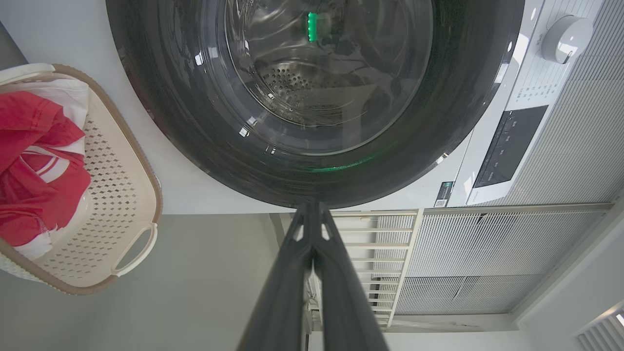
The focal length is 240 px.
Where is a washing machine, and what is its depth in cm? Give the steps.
Position in the image: (352, 104)
Endpoints: (144, 106), (552, 106)
Size in the image = 552 - 144 = 408 px
True size ~ 62.4 cm
Distance from the camera = focal length * true size / size in the image = 240 * 62.4 / 408 = 36.7 cm
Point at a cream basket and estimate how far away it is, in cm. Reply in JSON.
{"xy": [118, 212], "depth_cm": 45.8}
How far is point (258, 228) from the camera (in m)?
1.468
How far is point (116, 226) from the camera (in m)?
0.440
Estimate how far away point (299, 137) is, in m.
0.413
